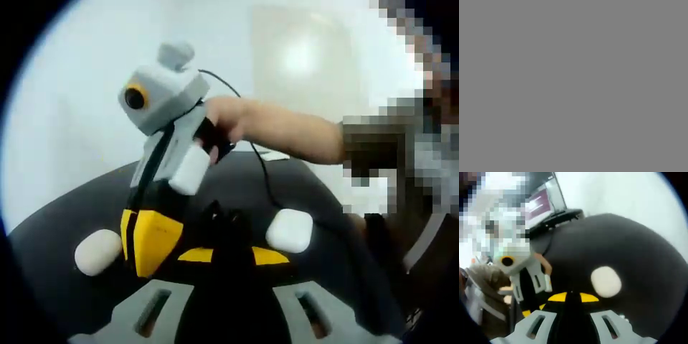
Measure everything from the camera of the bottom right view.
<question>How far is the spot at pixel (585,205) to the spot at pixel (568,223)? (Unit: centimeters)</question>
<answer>roughly 60.7 cm</answer>
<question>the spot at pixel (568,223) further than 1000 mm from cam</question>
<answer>no</answer>
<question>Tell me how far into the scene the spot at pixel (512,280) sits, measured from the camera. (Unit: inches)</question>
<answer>roughly 4.6 in</answer>
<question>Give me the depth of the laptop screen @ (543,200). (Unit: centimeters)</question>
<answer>roughly 43.5 cm</answer>
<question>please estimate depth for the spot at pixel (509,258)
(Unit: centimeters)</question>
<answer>roughly 8.7 cm</answer>
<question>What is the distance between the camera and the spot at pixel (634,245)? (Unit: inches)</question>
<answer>roughly 7.3 in</answer>
